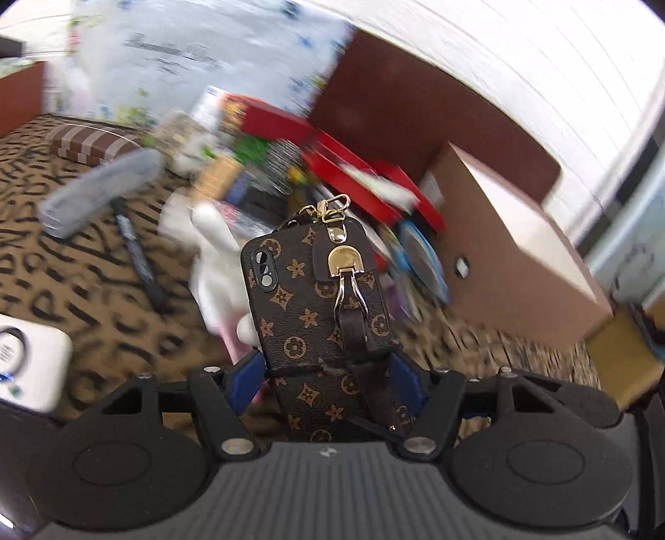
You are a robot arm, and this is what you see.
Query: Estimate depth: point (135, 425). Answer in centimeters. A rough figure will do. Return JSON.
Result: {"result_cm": 6}
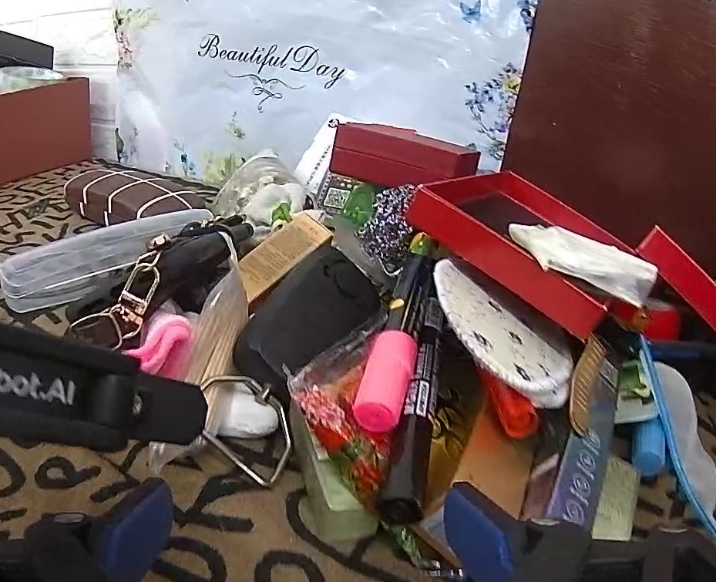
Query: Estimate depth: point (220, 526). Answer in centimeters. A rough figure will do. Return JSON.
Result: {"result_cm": 19}
